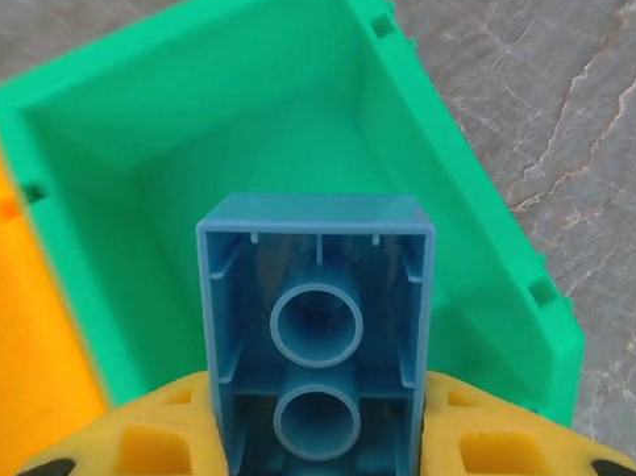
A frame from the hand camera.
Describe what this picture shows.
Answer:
A gripper with yellow fingers holds a blue toy brick, its hollow underside facing the camera, over an empty green bin on a grey, veined surface, with something orange at the left edge.
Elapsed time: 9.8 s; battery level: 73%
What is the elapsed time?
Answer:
The elapsed time is 9.8 s.
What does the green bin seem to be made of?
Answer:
The green bin seems to be made of plastic.
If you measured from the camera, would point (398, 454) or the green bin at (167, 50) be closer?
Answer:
Point (398, 454) is nearer.
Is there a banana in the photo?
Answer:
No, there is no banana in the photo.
